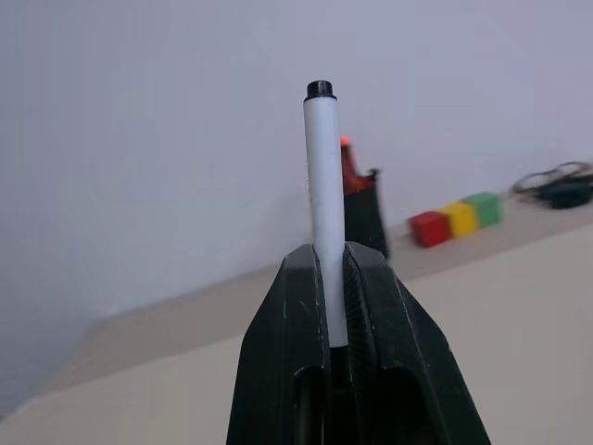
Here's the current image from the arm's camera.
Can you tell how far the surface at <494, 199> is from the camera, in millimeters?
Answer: 547 mm
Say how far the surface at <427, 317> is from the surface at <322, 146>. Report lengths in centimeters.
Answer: 5.1 cm
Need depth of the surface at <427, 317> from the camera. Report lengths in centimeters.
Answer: 6.8 cm
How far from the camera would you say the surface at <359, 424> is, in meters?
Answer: 0.065 m
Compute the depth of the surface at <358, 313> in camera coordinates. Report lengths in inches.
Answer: 2.7 in
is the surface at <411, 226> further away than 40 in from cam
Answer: No
